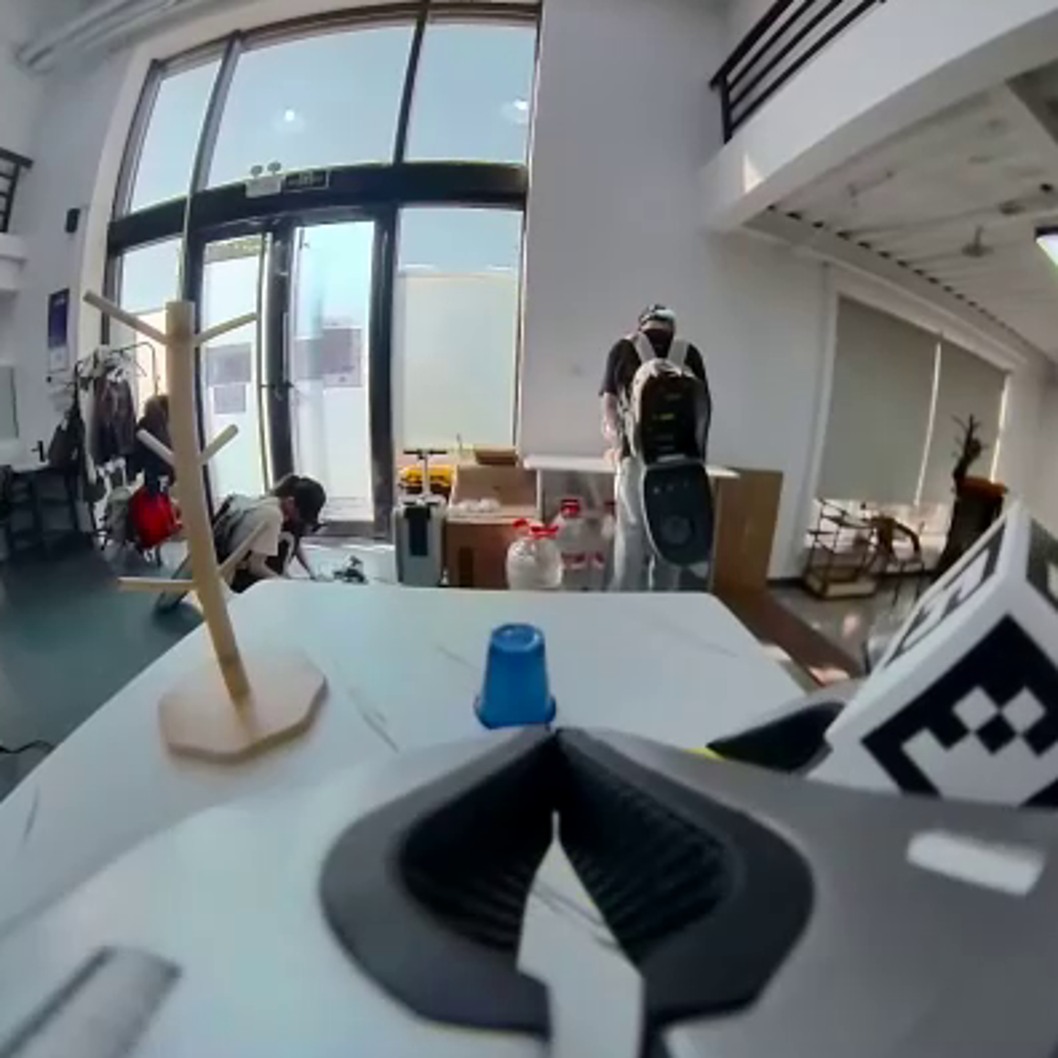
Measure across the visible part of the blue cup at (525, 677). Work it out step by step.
Physical size ~ 5.4 cm
Edge pixels: (482, 677), (549, 677)
Apparent size = 549 - 482 = 67 px
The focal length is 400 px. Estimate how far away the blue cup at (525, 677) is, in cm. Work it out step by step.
Distance from the camera = focal length * physical size / apparent size = 400 * 5.4 / 67 = 32.2 cm
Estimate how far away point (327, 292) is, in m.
2.34
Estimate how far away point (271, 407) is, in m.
2.48
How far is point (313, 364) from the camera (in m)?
2.47
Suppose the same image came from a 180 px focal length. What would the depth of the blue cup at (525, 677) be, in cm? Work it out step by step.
Distance from the camera = focal length * physical size / apparent size = 180 * 5.4 / 67 = 14.5 cm
